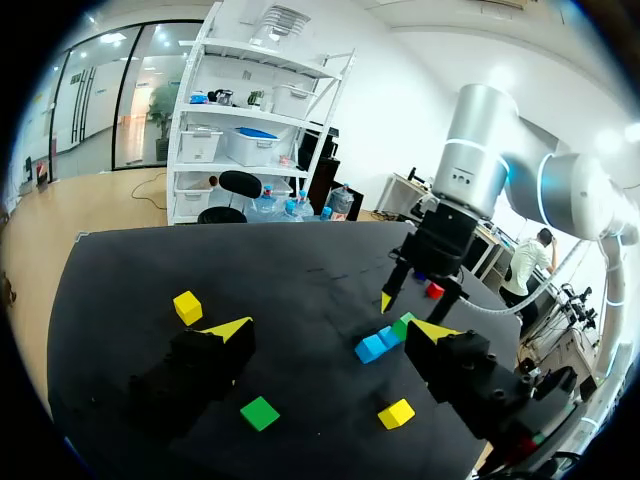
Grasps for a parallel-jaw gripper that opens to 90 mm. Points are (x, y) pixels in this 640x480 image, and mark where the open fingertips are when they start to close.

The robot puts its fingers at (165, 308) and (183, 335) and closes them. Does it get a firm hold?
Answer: No

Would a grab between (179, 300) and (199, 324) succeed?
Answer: Yes

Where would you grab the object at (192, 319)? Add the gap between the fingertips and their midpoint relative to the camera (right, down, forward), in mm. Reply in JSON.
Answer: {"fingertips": [[166, 320], [210, 303]], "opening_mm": 75, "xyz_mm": [-196, 94, 234]}

